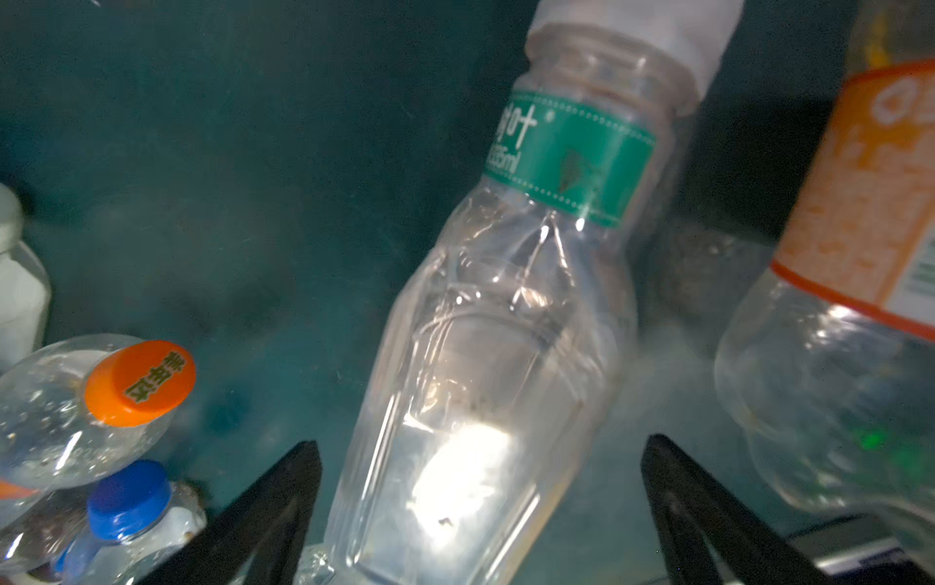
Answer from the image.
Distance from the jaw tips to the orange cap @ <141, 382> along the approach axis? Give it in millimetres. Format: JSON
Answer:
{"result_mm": 37}
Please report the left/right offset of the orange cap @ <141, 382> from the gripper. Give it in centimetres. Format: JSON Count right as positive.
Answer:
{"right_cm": -13.1}
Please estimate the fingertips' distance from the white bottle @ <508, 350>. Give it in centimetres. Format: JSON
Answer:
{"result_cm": 4.3}
